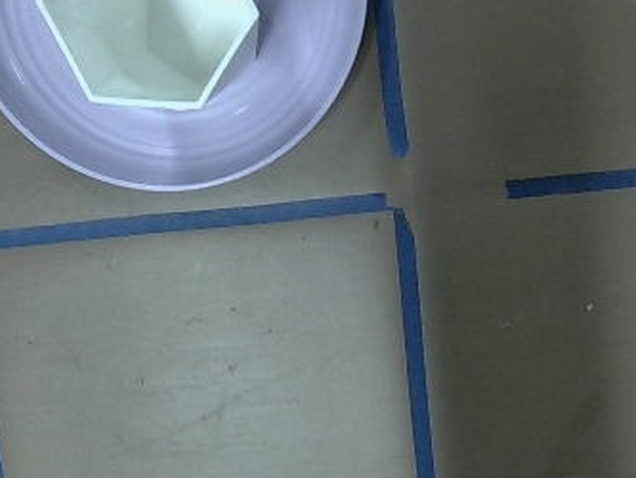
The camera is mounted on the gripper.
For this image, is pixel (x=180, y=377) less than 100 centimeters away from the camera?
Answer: yes
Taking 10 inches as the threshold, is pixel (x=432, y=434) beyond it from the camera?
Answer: yes
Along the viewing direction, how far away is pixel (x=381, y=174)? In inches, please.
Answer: 18.4 inches
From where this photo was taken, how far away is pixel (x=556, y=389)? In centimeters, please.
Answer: 48.1 centimeters
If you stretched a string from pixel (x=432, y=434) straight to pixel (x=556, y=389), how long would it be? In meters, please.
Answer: 0.074 meters
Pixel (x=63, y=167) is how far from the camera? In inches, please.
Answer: 19.0 inches
